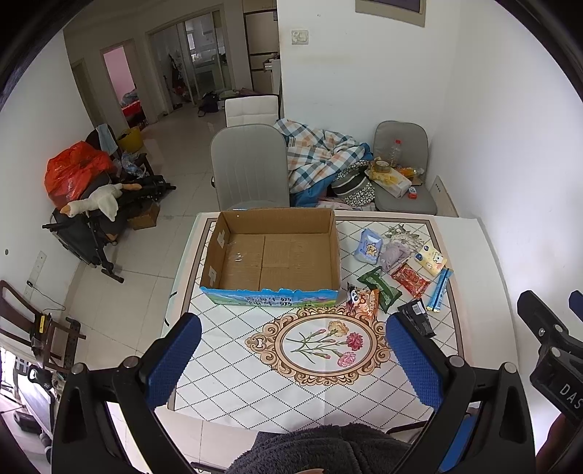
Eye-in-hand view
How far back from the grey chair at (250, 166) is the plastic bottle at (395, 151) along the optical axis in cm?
15.7 centimetres
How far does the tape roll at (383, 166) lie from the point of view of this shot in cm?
117.4 centimetres
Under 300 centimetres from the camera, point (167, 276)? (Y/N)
Y
